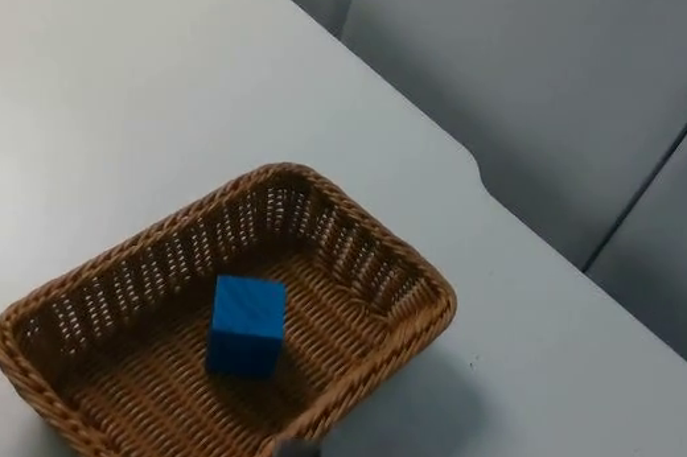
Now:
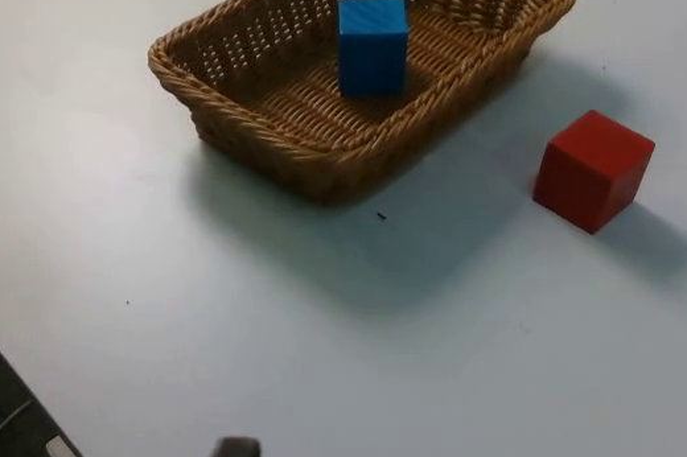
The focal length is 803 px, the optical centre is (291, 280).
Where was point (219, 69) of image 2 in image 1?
[77, 331]
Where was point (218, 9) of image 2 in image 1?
[85, 271]
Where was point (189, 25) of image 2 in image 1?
[48, 291]
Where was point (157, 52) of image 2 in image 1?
[4, 331]
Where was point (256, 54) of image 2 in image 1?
[122, 310]
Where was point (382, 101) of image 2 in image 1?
[247, 385]
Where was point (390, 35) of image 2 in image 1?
[263, 338]
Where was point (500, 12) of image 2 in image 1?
[380, 289]
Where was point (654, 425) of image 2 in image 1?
out of view
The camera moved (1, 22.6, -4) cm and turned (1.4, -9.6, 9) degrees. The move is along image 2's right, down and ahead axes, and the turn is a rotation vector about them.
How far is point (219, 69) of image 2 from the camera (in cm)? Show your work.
Match in image 1: (77, 331)
Lens distortion: small
Corrected for the turn = (77, 331) rotated by (-1.4, 9.6, -9) degrees = (227, 371)
Shift in y = 371 - 69 = 302 px
Pixels from centre = 371 - 280 = 91 px
Depth = (focal length · move down - pixels from centre · move ahead) / shift = (803 · 22.6 - 91 · (-4)) / 302 = (18147.8 - (-364)) / 302 = 18511.8 / 302 = 61.3 cm
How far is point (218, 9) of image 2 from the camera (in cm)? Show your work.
Match in image 1: (85, 271)
Lens distortion: small
Corrected for the turn = (85, 271) rotated by (-1.4, 9.6, -9) degrees = (226, 312)
Shift in y = 312 - 9 = 303 px
Pixels from centre = 312 - 280 = 32 px
Depth = (focal length · move down - pixels from centre · move ahead) / shift = (803 · 22.6 - 32 · (-4)) / 303 = (18147.8 - (-128)) / 303 = 18275.8 / 303 = 60.3 cm
